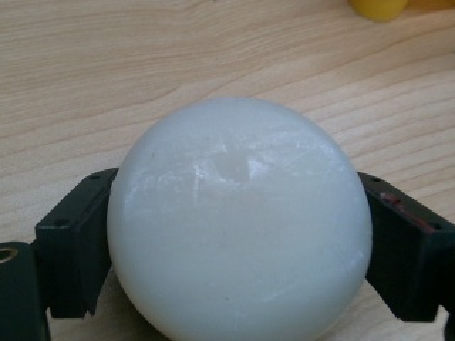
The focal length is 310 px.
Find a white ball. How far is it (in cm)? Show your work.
Position in the image: (239, 216)
Edge pixels: (108, 219), (368, 219)
Span in the image = 368 - 108 = 260 px
Real span: about 6.0 cm
Depth = focal length * real span / span in the image = 310 * 6.0 / 260 = 7.2 cm
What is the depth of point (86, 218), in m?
0.070
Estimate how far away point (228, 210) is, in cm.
6.6
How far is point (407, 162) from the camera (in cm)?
12.7
